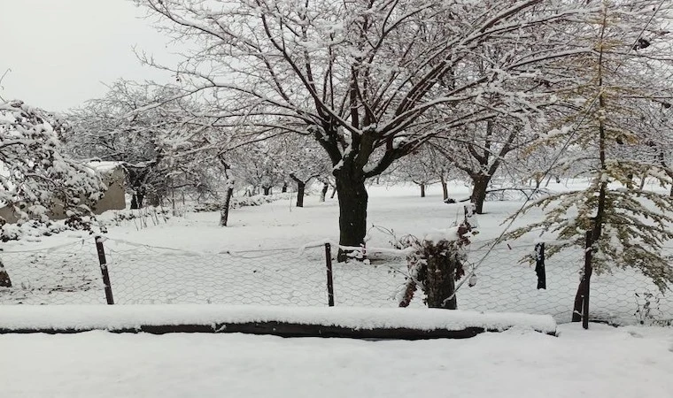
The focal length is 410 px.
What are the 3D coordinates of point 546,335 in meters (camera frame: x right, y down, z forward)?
(1.83, 1.19, 3.56)

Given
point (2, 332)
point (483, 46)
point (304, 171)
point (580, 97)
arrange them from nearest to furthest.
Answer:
1. point (2, 332)
2. point (580, 97)
3. point (483, 46)
4. point (304, 171)

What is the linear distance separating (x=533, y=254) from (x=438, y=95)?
5637 mm

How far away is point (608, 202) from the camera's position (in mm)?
4527

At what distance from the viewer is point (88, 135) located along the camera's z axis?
23969 millimetres

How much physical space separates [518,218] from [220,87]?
13137 millimetres

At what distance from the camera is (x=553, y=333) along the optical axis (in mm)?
3664

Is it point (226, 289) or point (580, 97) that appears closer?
point (580, 97)

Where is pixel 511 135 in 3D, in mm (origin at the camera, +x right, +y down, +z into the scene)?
(4542, -1644, 10633)

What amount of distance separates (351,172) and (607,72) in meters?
5.89

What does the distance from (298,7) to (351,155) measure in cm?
362

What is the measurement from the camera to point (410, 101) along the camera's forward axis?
8695 mm

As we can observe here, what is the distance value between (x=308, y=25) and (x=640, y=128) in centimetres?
672

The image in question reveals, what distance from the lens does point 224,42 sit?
26.6ft

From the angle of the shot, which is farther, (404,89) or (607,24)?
(404,89)

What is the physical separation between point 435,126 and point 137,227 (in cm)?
1350

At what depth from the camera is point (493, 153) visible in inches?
393

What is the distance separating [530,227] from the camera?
471 cm

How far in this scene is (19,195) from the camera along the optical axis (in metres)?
7.77

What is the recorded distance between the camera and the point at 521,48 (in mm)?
8000

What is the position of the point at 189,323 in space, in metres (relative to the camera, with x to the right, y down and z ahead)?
(-1.37, 1.16, 3.80)

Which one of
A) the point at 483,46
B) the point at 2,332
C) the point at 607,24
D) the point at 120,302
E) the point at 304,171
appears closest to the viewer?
the point at 2,332

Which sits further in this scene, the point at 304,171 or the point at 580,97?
the point at 304,171
